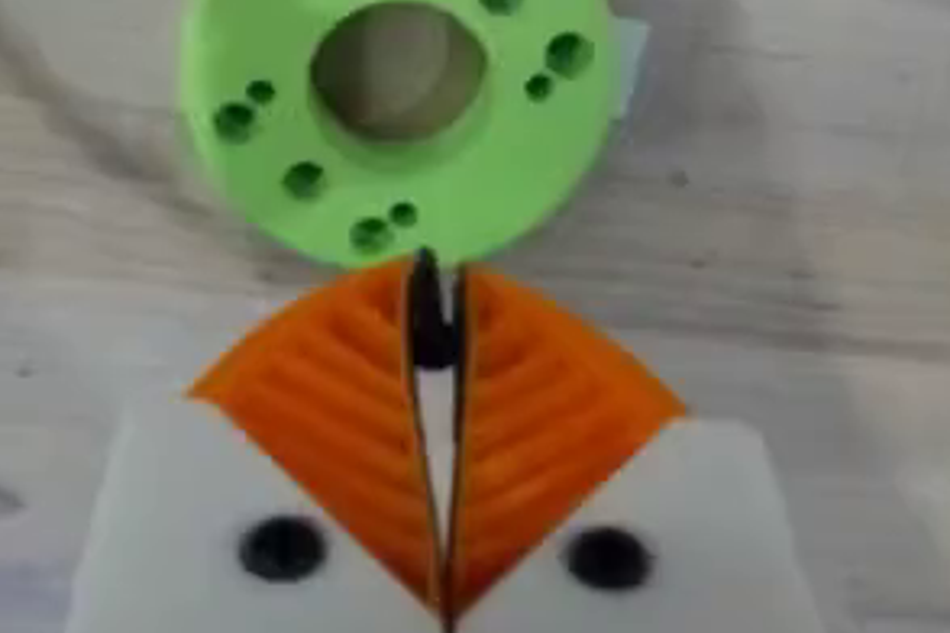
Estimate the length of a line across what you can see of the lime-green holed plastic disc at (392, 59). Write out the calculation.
Real span: about 8.8 cm
Edges: (182, 59), (615, 59)
Span in pixels = 615 - 182 = 433 px
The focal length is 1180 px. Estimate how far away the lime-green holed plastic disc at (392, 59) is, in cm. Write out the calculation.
Depth = focal length * real span / span in pixels = 1180 * 8.8 / 433 = 24.0 cm
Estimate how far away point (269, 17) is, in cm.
23.4
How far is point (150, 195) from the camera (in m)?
0.273
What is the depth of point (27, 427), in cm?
30.3
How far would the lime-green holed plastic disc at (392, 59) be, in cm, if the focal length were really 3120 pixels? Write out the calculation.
Depth = focal length * real span / span in pixels = 3120 * 8.8 / 433 = 63.4 cm
